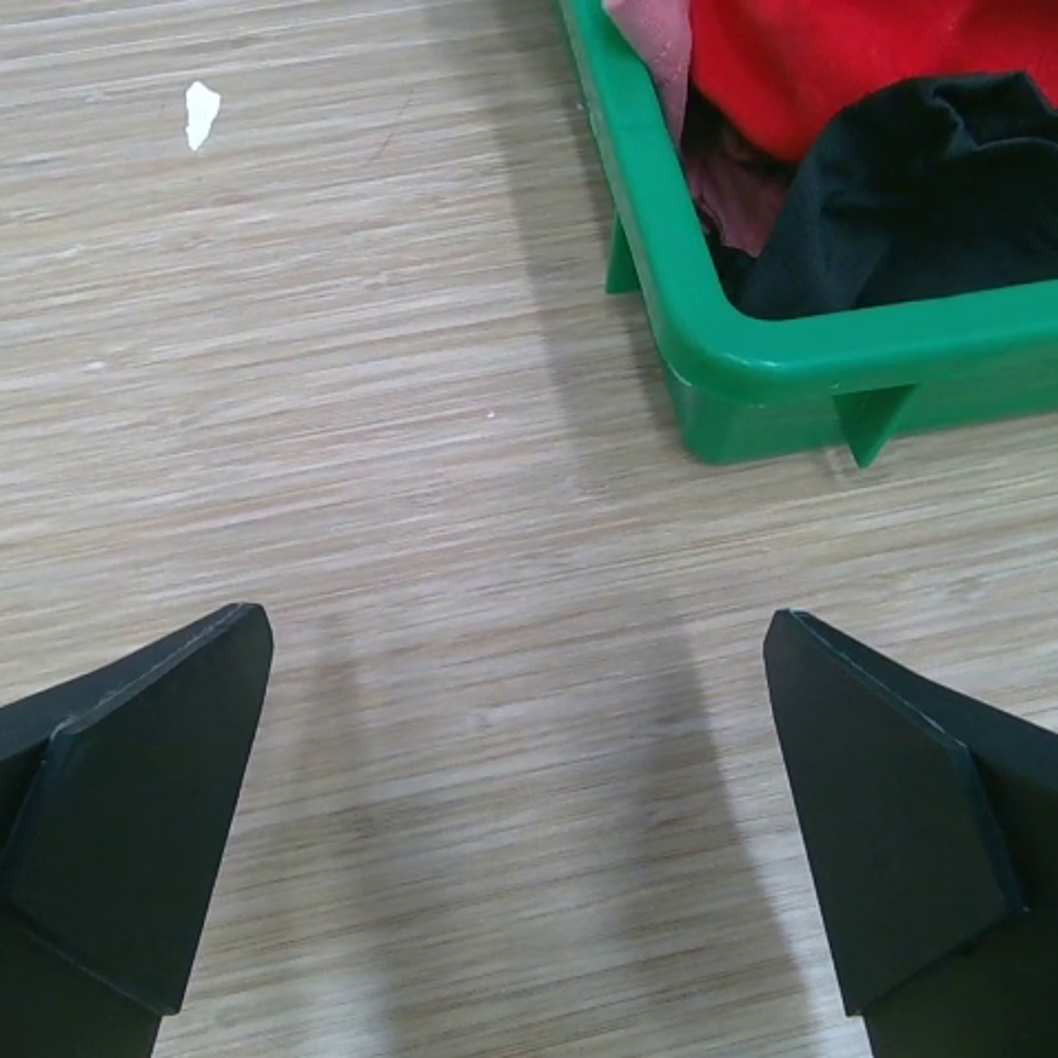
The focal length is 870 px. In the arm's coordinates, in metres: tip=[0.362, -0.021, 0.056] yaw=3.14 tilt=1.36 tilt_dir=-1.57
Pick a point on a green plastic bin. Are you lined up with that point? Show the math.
Green plastic bin: pixel (879, 355)
Going straight down, the gripper lands at: (517, 707)
Error right in the picture ≈ 0.065 m
Error up in the picture ≈ 0.045 m
Picture right, in the arm's axes = (cos(yaw), sin(yaw)) = (cos(3.14), sin(3.14)) = (-1.000, 0.002)
Picture up, in the arm's axes = (-sin(yaw), cos(yaw)) = (-0.002, -1.000)
Move = error right × picture right + error up × picture up = 0.065 × (-1.000, 0.002) + 0.045 × (-0.002, -1.000) = (-0.065, -0.045) m
New position = tip + move = (0.362, -0.021) + (-0.065, -0.045) = (0.297, -0.066) m
Length of the move = √((-0.065)² + (-0.045)²) = 0.079 m
Lined up (within 0.02 m)? 0.079 ≥ 0.02, so no
